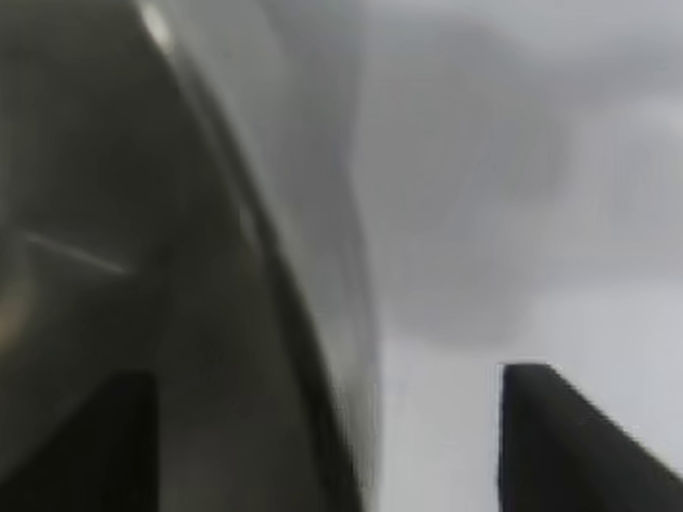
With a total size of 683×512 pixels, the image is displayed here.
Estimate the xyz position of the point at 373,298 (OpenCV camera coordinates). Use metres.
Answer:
(0.005, 0.007, 0.165)

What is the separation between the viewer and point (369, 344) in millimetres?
167

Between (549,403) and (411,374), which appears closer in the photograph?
(549,403)

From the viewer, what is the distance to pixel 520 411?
11.1 cm

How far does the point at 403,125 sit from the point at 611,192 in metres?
0.034

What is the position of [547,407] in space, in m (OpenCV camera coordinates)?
(0.022, 0.016, 0.106)

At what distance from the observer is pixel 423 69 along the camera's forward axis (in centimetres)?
15.5

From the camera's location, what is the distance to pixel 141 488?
11.3cm

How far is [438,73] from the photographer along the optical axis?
6.08 inches

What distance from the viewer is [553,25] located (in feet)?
0.486

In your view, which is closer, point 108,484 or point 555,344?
point 108,484

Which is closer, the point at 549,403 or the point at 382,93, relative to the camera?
the point at 549,403

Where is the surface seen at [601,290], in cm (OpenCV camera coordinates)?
(4.0, 0.5, 15.6)

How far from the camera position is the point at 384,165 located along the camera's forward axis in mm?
160

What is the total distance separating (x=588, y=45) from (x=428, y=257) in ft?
0.137

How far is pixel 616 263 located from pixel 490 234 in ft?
0.064

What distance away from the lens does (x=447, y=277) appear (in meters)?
0.162

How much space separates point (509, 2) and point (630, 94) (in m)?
0.023

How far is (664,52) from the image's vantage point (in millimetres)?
145

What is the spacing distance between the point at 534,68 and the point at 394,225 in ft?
0.111

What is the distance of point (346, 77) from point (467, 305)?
0.138 feet
